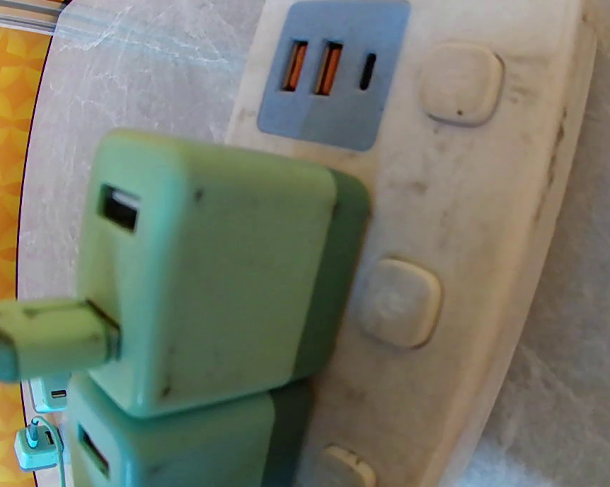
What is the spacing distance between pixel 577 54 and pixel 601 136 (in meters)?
0.027

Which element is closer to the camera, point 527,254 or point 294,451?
point 527,254

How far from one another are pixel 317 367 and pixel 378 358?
0.012 m

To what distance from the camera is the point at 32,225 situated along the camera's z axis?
0.387m

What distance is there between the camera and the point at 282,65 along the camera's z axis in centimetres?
10.5

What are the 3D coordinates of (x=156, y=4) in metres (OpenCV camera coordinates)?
(-0.087, -0.137, 0.235)

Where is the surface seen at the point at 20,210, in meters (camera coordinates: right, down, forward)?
(-0.338, -0.044, 0.481)

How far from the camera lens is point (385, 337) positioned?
8.4cm

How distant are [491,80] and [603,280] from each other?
49 mm

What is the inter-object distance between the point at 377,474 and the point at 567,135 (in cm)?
7.3

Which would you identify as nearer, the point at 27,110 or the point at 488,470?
the point at 488,470

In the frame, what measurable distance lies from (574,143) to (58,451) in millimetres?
406

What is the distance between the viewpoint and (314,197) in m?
0.076

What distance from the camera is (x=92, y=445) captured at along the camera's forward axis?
0.239 ft

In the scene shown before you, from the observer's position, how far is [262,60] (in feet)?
0.359

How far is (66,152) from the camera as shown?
12.57 inches

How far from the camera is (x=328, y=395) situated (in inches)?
3.65

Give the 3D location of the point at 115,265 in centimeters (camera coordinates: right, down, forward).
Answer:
(-2.8, 0.3, 6.6)

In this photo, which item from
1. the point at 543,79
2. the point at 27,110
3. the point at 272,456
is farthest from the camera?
the point at 27,110

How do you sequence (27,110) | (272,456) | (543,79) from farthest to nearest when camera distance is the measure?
(27,110), (272,456), (543,79)

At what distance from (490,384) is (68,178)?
0.318 m

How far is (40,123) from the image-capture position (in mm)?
402

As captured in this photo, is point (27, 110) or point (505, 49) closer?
point (505, 49)
